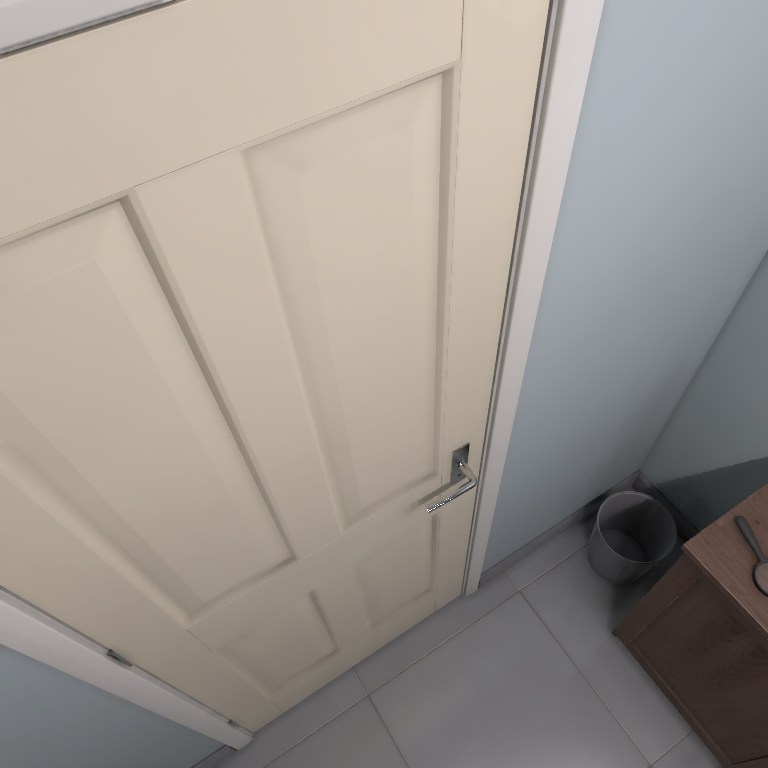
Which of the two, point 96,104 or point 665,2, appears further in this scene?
point 665,2

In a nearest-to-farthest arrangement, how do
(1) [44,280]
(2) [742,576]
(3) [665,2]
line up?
(1) [44,280]
(3) [665,2]
(2) [742,576]

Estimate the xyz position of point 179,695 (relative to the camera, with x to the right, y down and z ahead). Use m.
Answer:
(-0.443, 0.676, 1.375)

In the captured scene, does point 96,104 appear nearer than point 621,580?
Yes

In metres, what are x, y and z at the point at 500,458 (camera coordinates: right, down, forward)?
(0.255, 0.163, 1.390)

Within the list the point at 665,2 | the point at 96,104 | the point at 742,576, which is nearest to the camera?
the point at 96,104

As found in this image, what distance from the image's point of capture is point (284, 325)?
738 millimetres

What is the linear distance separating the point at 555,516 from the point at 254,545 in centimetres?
129.6

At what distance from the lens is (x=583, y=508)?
2213 mm

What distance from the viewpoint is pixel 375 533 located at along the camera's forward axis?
4.407 feet

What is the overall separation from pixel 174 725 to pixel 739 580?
132.0 cm

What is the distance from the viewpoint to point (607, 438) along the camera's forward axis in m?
1.790

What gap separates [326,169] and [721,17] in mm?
547

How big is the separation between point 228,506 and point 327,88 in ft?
2.050

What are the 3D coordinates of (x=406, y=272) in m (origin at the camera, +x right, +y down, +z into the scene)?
(0.028, -0.140, 0.796)

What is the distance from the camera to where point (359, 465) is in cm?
109.3

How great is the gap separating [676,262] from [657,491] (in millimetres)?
1265

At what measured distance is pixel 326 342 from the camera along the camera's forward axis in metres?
0.808

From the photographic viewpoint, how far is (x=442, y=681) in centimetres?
200.9

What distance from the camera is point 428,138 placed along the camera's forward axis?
2.194ft

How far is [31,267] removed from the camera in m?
0.529

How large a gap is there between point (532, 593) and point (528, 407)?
3.578ft
